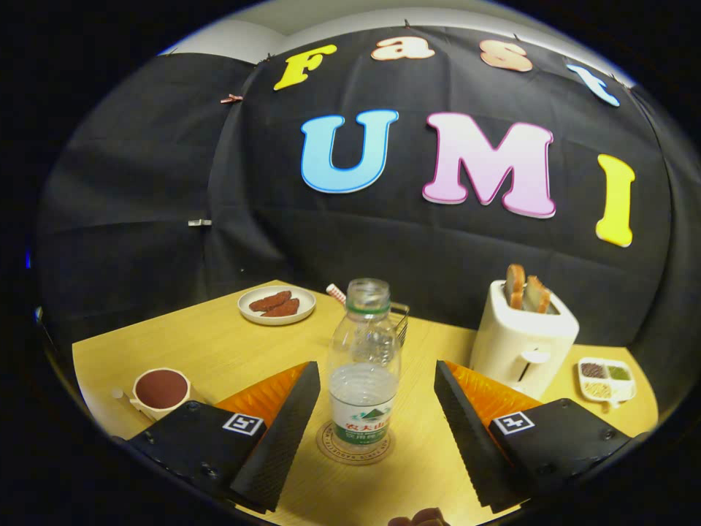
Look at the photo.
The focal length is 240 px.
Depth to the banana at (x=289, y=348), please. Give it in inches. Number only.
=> can't see any banana
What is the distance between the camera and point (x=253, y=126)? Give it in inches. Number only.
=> 32.8
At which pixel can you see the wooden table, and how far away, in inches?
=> (x=236, y=351), 15.6 inches
